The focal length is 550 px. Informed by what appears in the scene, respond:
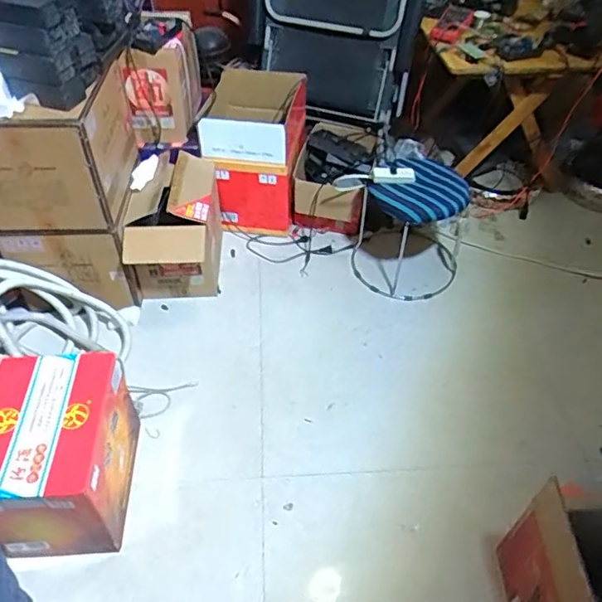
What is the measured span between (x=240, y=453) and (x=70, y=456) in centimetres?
44.8

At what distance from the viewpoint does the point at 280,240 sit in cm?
190.6

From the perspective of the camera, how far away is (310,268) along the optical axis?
1828 mm

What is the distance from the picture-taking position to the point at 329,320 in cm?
169.8

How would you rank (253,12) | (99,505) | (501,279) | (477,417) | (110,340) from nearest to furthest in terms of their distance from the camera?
(99,505) < (477,417) < (110,340) < (501,279) < (253,12)

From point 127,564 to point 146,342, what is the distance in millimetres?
615

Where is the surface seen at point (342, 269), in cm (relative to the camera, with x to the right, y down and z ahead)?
(13.7, -10.6, 182.4)

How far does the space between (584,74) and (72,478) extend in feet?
5.631

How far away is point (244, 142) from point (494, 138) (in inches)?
32.97

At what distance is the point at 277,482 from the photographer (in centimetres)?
132.0

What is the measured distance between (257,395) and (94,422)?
48.1cm

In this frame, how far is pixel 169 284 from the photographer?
167.4 cm

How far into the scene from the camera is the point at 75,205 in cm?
140.5

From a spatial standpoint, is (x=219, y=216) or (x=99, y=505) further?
(x=219, y=216)

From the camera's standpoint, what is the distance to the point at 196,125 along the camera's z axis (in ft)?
5.539

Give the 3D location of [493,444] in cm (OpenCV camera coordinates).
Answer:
(48.2, 36.0, 136.9)

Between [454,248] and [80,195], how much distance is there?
1.183 meters

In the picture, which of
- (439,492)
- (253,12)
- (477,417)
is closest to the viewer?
(439,492)

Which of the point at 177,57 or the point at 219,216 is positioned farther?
the point at 219,216

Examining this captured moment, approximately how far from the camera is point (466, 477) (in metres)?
1.297

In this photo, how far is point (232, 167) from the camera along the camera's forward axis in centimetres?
174.9

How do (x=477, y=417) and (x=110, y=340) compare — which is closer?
(x=477, y=417)

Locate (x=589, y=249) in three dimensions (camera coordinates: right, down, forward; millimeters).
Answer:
(966, -173, 1830)
